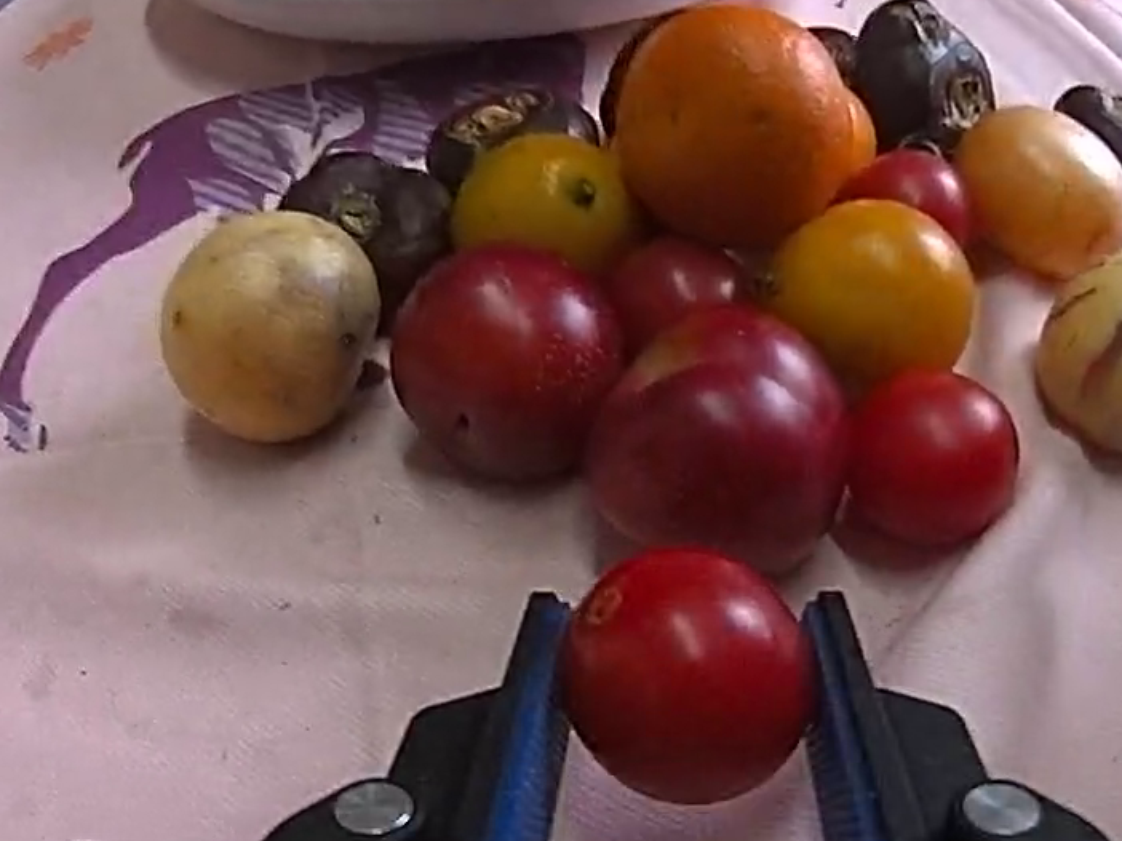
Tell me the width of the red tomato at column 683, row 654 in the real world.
1.1 inches
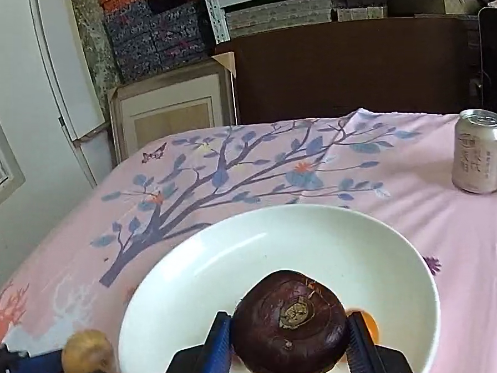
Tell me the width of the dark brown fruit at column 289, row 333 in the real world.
1.5 inches
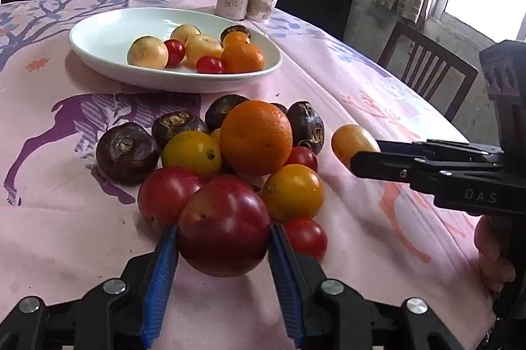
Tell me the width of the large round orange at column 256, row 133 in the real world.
1.6 inches
